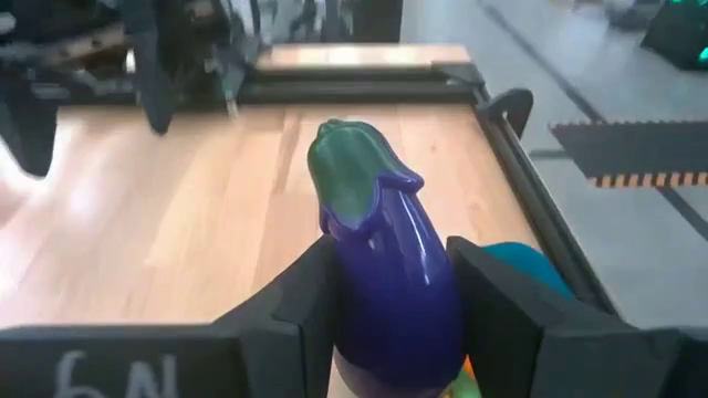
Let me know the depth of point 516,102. about 41.7 centimeters
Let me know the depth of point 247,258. about 29.8 centimeters
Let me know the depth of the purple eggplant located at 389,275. about 8.1 centimeters
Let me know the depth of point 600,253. about 137.1 centimeters
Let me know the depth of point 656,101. about 216.5 centimeters
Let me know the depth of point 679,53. about 237.9 centimeters
